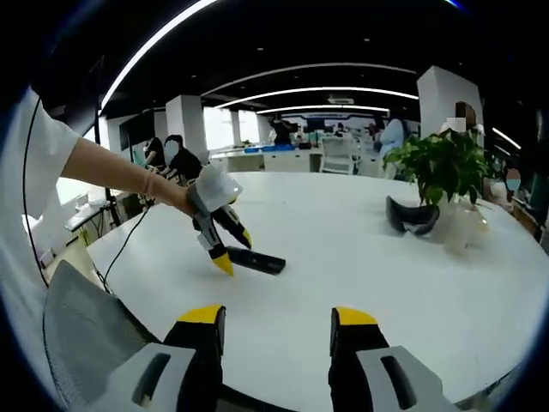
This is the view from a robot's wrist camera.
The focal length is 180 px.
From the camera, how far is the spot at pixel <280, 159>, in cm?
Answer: ~280.4 cm
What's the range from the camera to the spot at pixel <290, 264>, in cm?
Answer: ~36.1 cm
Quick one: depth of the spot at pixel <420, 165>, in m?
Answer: ~0.379 m
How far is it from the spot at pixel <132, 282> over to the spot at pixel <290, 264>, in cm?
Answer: ~37.1 cm
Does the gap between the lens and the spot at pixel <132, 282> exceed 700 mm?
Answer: no
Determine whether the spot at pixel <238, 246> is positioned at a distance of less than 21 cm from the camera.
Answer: no
